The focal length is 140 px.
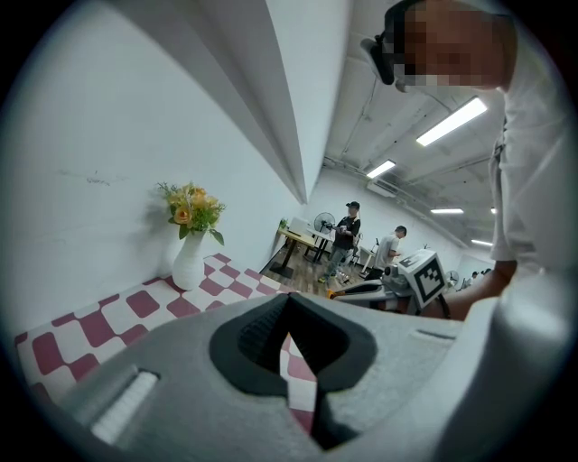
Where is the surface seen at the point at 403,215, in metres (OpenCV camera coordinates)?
(4.109, -0.511, 4.091)

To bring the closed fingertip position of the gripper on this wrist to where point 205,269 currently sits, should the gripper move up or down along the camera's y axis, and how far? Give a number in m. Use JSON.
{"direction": "down", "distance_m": 0.111}

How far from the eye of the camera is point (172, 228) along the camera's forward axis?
0.341 m

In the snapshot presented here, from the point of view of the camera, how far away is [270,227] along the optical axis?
61.98 inches

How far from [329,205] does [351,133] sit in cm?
238.5

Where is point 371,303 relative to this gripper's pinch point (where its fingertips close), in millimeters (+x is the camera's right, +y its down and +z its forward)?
(121, 64, 71)

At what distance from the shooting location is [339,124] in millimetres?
2328

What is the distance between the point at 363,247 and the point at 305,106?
4.634 metres

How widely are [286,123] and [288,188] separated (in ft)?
3.729

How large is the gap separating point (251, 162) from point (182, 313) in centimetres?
68.6

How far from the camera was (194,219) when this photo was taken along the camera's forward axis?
0.950ft

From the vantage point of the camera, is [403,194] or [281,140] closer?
[281,140]

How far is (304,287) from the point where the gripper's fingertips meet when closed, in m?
2.346

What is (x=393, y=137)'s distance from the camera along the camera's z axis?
2087mm

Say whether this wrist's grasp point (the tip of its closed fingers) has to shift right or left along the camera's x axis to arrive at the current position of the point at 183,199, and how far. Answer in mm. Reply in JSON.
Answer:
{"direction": "left", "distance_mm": 256}

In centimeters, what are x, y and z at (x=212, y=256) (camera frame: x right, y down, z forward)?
(-37.5, 13.4, 60.8)

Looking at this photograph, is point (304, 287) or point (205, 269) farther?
point (304, 287)

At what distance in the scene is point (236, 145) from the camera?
0.482 m

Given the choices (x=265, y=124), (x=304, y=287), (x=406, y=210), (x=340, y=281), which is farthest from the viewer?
(x=406, y=210)

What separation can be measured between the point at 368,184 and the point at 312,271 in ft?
10.909

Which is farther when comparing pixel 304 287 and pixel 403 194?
pixel 403 194

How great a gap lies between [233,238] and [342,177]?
14.748 ft

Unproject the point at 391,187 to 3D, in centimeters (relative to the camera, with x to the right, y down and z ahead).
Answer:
(326.5, -135.3, 368.2)

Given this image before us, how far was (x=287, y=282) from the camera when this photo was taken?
2170mm

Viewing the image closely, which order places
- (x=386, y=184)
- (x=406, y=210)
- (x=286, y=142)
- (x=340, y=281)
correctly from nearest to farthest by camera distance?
(x=286, y=142) < (x=340, y=281) < (x=386, y=184) < (x=406, y=210)

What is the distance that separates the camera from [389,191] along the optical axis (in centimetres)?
371.5

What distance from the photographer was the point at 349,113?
1900 millimetres
